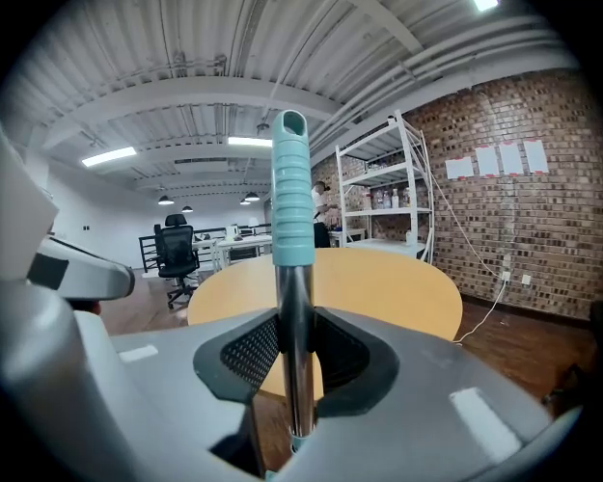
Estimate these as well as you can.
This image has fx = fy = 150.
<question>i need the depth for the spot at pixel [176, 156]
No need to be exact.</question>
<answer>2.4 m.</answer>
<question>I need the actual distance from the teal grip near [291, 181] to the spot at pixel [370, 222], not the on-screen one. No need to be exact.</question>
<answer>2.5 m.</answer>
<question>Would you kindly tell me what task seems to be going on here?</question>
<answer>Gripping a long-handled tool</answer>
<question>Which is the far one, the spot at pixel [397, 313] or the teal grip near [291, 181]?</question>
<answer>The spot at pixel [397, 313].</answer>
<question>what depth is the spot at pixel [217, 117] at
No need to be exact.</question>
<answer>2.0 m.</answer>
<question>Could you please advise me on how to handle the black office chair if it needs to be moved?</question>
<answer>Hold it by the backrest and roll it slowly on its base, keeping clear of the desks.</answer>
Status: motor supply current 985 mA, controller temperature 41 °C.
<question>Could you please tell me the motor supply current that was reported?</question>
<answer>985 mA</answer>
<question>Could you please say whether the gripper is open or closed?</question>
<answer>Closed around a metal shaft</answer>
